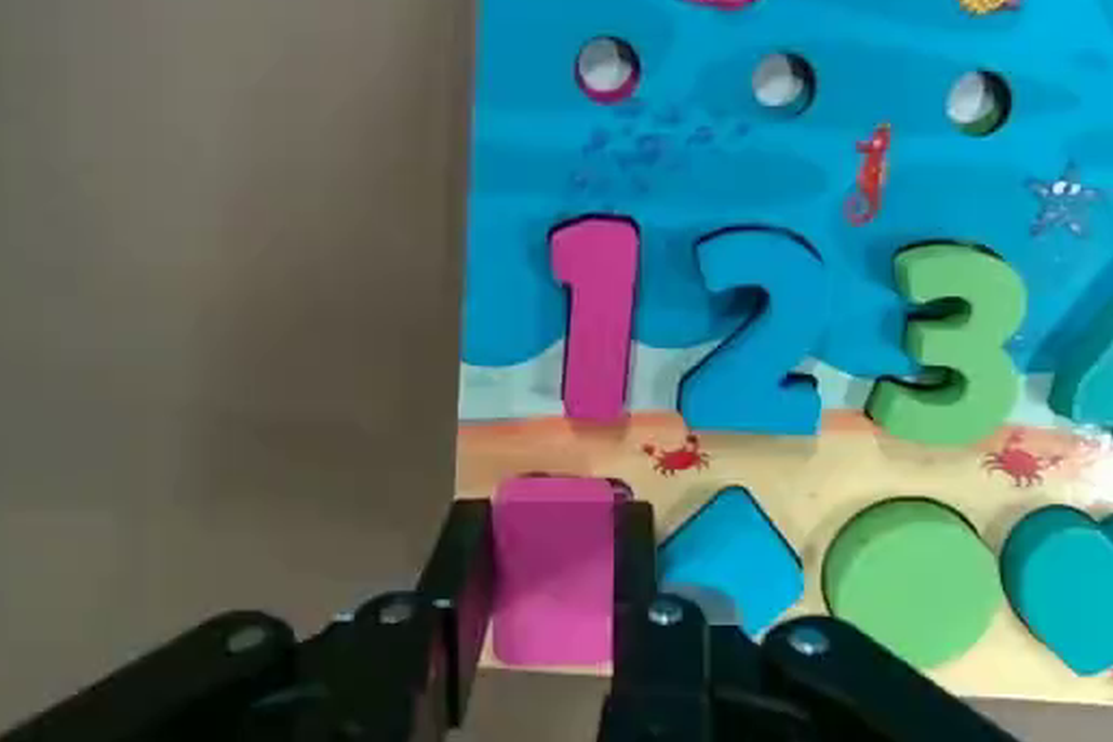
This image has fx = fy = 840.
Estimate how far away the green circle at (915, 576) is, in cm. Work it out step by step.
Physical span ≈ 3.5 cm
Edges: (843, 530), (988, 623)
Apparent span = √((988 - 843)² + (623 - 530)²) = 172 px
Distance from the camera = focal length · physical span / apparent span = 840 · 3.5 / 172 = 17.1 cm
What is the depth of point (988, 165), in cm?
15.6
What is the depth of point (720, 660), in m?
0.10
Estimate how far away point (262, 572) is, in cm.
17.2
